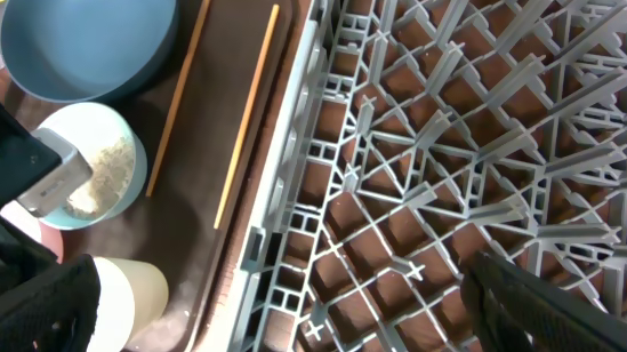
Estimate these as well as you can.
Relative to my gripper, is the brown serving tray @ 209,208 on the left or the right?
left
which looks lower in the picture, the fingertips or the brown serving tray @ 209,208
the fingertips
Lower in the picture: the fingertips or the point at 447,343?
the point at 447,343
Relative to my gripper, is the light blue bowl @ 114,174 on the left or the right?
left
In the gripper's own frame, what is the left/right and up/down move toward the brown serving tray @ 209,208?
left: 6.5 cm, down: 13.0 cm
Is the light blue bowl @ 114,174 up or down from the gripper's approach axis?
down
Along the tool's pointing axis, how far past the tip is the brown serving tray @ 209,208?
23.1 cm
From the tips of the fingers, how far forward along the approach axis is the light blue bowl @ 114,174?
25.0 cm
